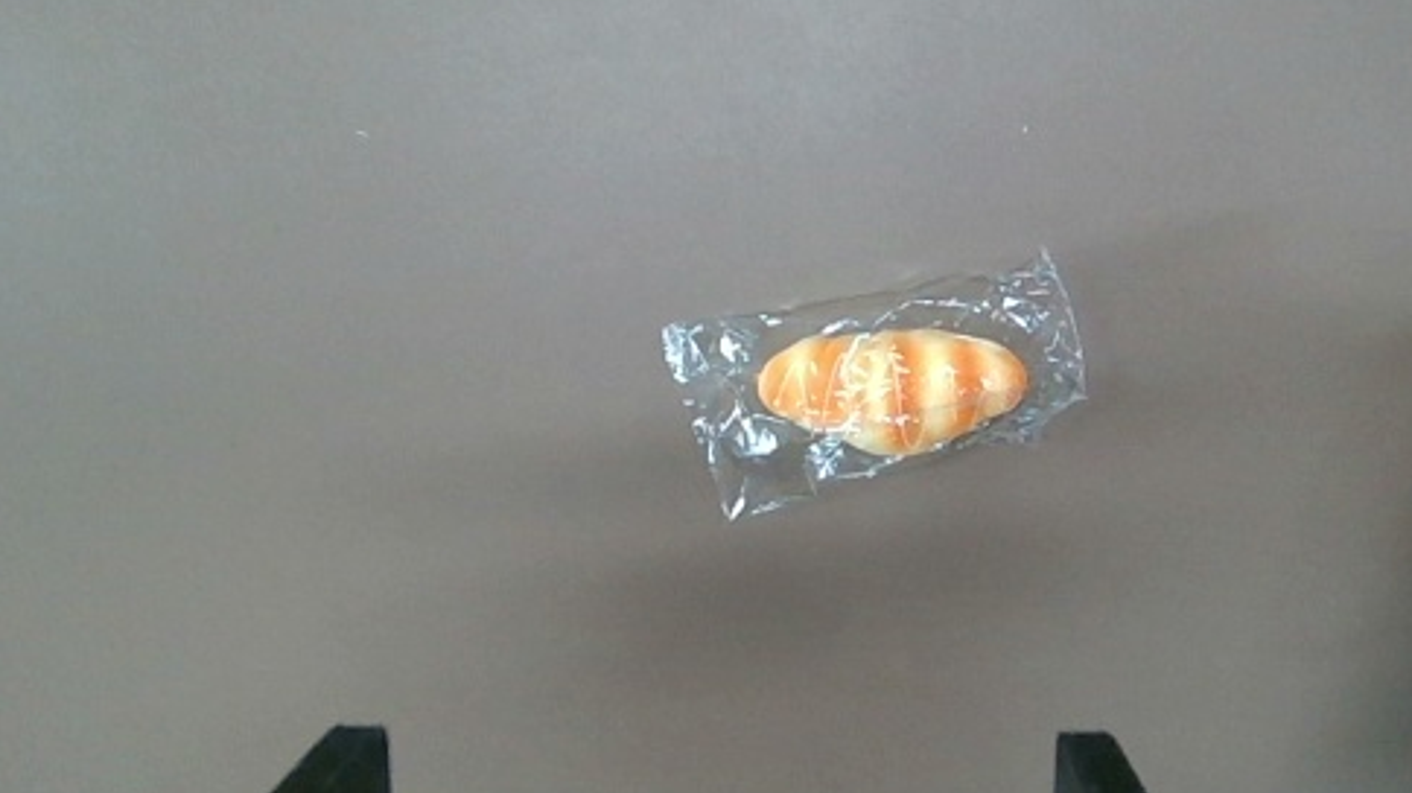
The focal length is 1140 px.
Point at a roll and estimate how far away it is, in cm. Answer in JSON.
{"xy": [879, 386], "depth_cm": 53.9}
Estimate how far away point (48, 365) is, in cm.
57.4
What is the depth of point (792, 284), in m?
0.569
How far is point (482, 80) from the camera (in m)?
0.556
